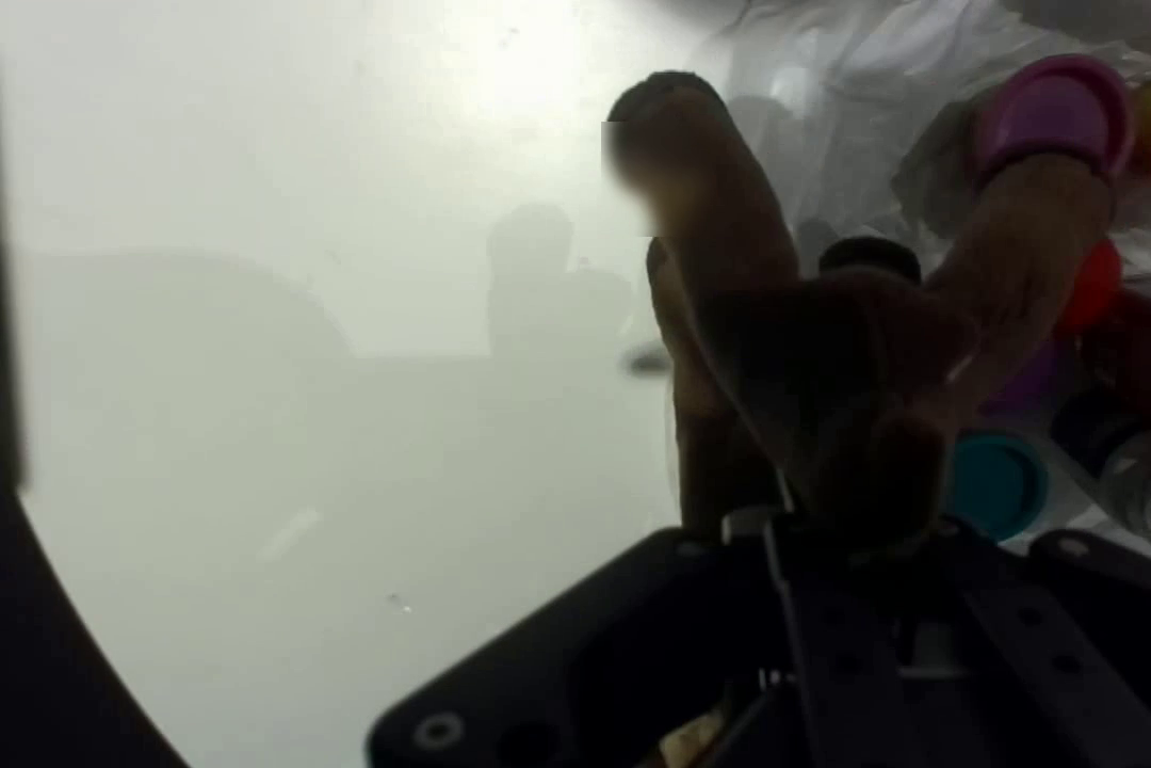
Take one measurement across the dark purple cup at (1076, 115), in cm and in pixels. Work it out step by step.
Physical span ≈ 5.0 cm
Opposite edges: (976, 117), (1132, 115)
Span in pixels = sqrt((1132 - 976)^2 + (117 - 115)^2) = 156 px
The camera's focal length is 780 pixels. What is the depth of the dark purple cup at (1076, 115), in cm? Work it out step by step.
Depth = focal length * physical span / span in pixels = 780 * 5.0 / 156 = 25.0 cm
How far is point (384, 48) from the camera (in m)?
0.314
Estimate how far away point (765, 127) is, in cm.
27.5
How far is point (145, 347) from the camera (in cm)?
36.7
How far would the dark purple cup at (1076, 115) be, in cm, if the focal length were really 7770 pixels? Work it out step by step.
Depth = focal length * physical span / span in pixels = 7770 * 5.0 / 156 = 249.0 cm
